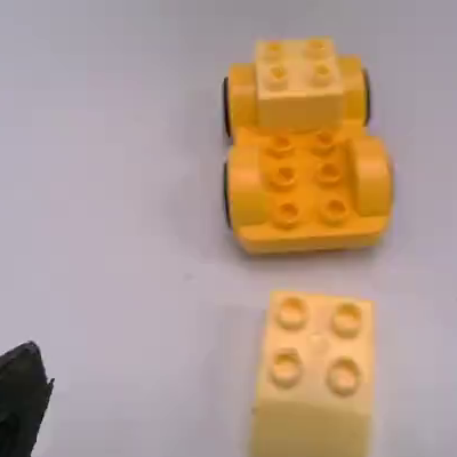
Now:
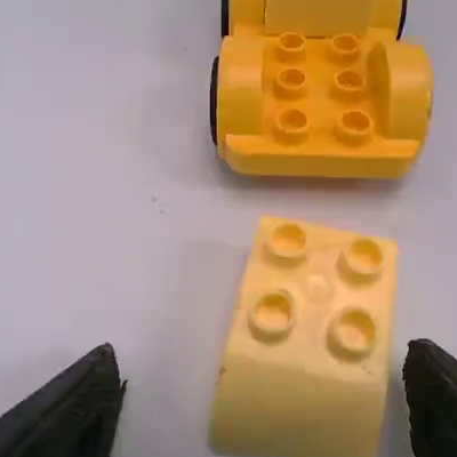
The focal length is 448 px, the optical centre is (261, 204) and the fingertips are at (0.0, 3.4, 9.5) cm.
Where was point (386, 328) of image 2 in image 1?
[368, 370]
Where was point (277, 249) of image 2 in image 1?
[284, 317]
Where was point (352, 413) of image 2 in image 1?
[349, 433]
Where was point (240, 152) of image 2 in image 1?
[250, 238]
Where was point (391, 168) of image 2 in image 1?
[366, 239]
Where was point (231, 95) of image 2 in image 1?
[239, 196]
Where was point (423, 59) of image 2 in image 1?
[382, 151]
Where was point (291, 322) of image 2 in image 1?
[299, 372]
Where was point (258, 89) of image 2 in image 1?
[259, 189]
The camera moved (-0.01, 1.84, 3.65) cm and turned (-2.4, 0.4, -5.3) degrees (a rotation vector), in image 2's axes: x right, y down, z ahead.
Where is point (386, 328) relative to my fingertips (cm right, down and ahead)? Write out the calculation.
In image 1: (368, 370)
Lens distortion: small
Without the rotation = (368, 370) rotated by (2.4, -0.4, 5.3) degrees = (348, 358)
Disparity in x = 348 − 386 = -38 px
Pixels from centre = 348 − 261 = 87 px
Depth = (focal length × move right − pixels from centre × move ahead) ÷ disparity = (448 × (-0.01) − 87 × 3.65) ÷ (-38) = (-4.48 − 317.55) ÷ (-38) = -322.03 ÷ (-38) = 8.5 cm
Right of the camera = (x − centre x) × depth ÷ focal length = (386 − 261) × 8.5 ÷ 448 = 2.4 cm
Down from the camera = (y − centre y) × depth ÷ focal length = (328 − 204) × 8.5 ÷ 448 = 2.4 cm
Offset = (right, down, depth) − fingertips = (2.4, 2.4, 8.5) − (0.0, 3.4, 9.5) = (2.4, -1.0, -1.0) cm
Between the fingers? maybe
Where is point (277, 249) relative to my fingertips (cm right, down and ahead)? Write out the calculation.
In image 1: (284, 317)
Lens distortion: small
Without the rotation = (284, 317) rotated by (2.4, -0.4, 5.3) degrees = (271, 299)
Disparity in y = 299 − 249 = 50 px
Pixels from centre = 299 − 204 = 95 px
Depth = (focal length × move down − pixels from centre × move ahead) ÷ disparity = (448 × 1.84 − 95 × 3.65) ÷ 50 = (824.32 − 346.75) ÷ 50 = 477.57 ÷ 50 = 9.6 cm
Right of the camera = (x − centre x) × depth ÷ focal length = (277 − 261) × 9.6 ÷ 448 = 0.3 cm
Down from the camera = (y − centre y) × depth ÷ focal length = (249 − 204) × 9.6 ÷ 448 = 1.0 cm
Offset = (right, down, depth) − fingertips = (0.3, 1.0, 9.6) − (0.0, 3.4, 9.5) = (0.3, -2.4, 0.1) cm
Between the fingers? no
